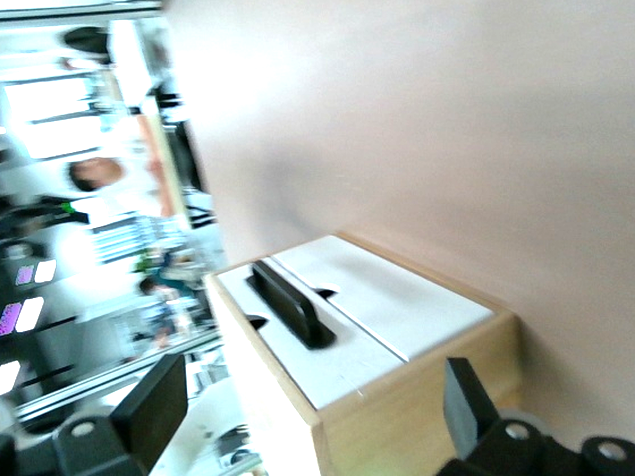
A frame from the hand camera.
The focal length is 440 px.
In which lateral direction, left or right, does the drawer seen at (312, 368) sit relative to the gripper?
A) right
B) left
B

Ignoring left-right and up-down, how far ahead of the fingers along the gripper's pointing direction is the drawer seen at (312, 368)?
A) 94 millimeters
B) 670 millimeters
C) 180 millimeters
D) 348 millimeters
C

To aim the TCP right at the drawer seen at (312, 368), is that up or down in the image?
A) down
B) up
A

